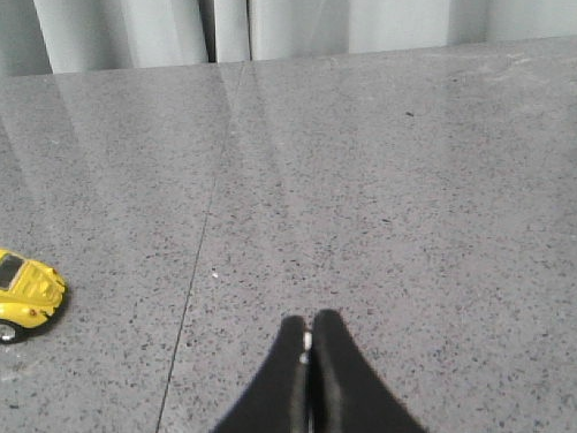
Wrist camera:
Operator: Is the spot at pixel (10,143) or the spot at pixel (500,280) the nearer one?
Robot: spot at pixel (500,280)
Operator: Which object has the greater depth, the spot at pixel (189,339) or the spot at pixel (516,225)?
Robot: spot at pixel (516,225)
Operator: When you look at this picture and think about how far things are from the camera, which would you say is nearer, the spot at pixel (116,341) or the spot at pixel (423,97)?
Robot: spot at pixel (116,341)
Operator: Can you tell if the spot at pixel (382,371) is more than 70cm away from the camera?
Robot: no
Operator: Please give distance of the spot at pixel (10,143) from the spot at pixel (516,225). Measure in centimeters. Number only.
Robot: 44
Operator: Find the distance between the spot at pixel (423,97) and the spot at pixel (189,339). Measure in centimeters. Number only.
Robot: 35
